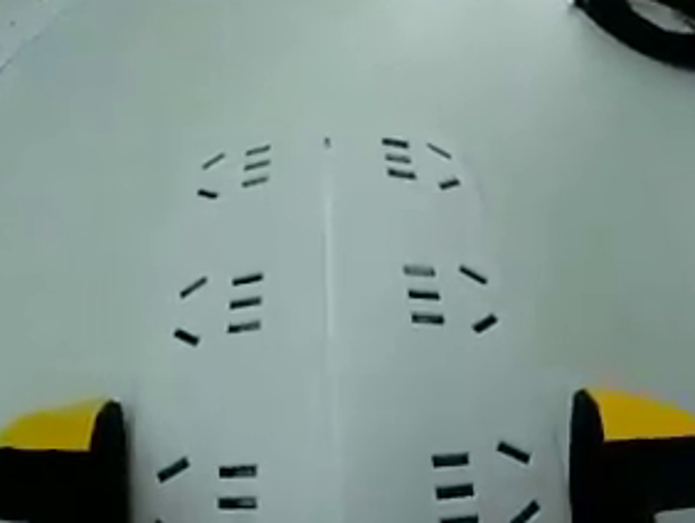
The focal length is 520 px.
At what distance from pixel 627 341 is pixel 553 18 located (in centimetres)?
21.1

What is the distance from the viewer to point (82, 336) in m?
0.138

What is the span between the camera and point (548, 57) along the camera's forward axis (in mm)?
236

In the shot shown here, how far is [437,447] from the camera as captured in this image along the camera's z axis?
0.292 feet

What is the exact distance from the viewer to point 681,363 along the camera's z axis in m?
0.135

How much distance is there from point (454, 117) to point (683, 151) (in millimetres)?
109

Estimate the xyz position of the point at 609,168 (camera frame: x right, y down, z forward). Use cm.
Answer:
(10.5, -3.3, 18.7)

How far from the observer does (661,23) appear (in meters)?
0.275

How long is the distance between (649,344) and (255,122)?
0.163m

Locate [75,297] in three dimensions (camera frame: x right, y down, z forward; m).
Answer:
(-0.083, 0.014, 0.146)

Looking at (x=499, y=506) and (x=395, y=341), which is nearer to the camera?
(x=499, y=506)

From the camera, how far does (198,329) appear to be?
0.110m

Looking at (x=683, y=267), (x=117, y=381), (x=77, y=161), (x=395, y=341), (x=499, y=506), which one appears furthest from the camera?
(x=77, y=161)

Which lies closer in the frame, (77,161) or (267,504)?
(267,504)

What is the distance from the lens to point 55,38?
249mm

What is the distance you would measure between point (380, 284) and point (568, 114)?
147 millimetres

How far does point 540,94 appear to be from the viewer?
0.216 meters

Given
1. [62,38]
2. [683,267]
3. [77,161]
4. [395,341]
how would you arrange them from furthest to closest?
[62,38]
[77,161]
[683,267]
[395,341]

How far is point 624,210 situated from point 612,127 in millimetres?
53

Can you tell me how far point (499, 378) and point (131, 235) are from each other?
0.400 feet

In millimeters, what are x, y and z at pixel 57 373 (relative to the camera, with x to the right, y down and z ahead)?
(-80, 35, 130)

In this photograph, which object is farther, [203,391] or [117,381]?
[117,381]

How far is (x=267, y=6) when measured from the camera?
0.875 ft
